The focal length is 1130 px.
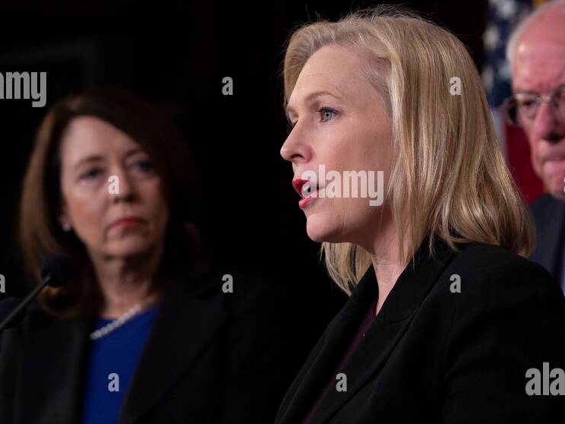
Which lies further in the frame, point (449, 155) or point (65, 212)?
point (65, 212)

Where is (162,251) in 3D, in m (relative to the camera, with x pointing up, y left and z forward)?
(-0.10, 0.31, 2.92)

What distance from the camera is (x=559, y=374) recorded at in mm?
1495

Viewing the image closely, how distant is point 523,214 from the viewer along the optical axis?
5.86 ft

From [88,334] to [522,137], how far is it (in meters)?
1.62

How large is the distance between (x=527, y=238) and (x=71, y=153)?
1.53m

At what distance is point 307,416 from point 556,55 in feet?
4.49

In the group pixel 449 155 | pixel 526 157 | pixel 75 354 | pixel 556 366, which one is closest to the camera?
pixel 556 366

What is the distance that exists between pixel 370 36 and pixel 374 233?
334 millimetres

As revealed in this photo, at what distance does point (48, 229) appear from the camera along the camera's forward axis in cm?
302

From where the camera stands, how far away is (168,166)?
2.87 metres

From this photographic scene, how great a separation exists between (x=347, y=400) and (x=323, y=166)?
0.38 metres

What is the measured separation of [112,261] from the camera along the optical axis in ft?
9.51

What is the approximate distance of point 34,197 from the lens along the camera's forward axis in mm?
3038

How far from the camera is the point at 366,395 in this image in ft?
5.36

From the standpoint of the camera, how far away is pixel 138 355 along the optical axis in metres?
2.78

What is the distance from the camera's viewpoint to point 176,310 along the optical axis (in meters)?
2.78

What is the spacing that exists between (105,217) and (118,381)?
0.41 meters

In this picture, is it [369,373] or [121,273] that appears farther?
[121,273]

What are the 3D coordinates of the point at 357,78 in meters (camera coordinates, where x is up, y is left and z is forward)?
(0.22, -0.12, 1.85)

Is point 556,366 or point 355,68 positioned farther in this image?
point 355,68

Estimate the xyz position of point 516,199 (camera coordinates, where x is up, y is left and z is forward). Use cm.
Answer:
(2, -38, 179)

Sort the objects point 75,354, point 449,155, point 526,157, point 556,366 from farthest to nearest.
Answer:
point 526,157
point 75,354
point 449,155
point 556,366
